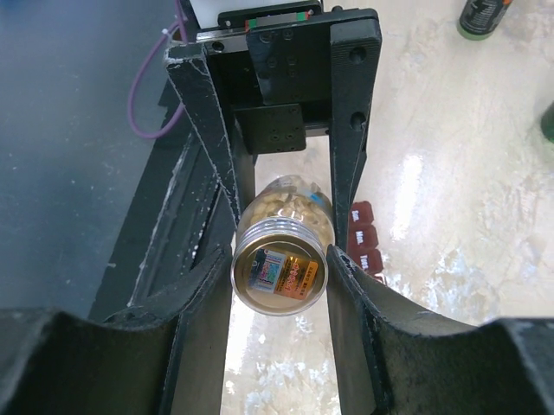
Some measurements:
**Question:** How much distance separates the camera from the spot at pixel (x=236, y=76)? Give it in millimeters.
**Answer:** 184 mm.

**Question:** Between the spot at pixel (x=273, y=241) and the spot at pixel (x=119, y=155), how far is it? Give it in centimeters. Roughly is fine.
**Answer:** I get 43 cm.

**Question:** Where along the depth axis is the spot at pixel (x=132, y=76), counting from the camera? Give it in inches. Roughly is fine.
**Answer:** Estimated at 20 in.

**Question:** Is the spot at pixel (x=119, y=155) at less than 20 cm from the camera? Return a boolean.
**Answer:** False

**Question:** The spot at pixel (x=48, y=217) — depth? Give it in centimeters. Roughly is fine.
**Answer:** Close to 47 cm.

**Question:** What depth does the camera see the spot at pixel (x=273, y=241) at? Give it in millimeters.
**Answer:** Around 134 mm.

